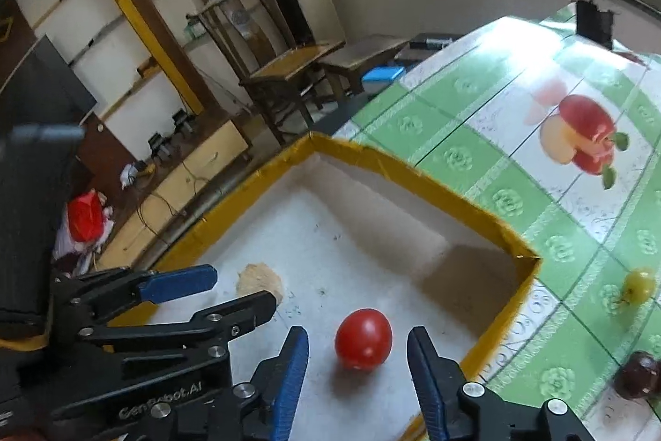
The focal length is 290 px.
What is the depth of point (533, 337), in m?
0.139
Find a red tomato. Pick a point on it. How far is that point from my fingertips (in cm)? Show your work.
Where the fingertips would meet: pixel (354, 341), depth ≈ 12.9 cm
Red tomato: pixel (364, 334), depth ≈ 13.8 cm
Ahead = object depth − fingertip depth = 13.8 − 12.9 = 0.9 cm
Right of the fingertips ≈ 0.5 cm
Down from the fingertips ≈ -0.1 cm
Total distance = √(ahead² + right² + down²) = √(0.9² + 0.5² + (-0.1)²) = 1.0 cm
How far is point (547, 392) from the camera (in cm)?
12.1
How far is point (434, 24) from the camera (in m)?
1.027
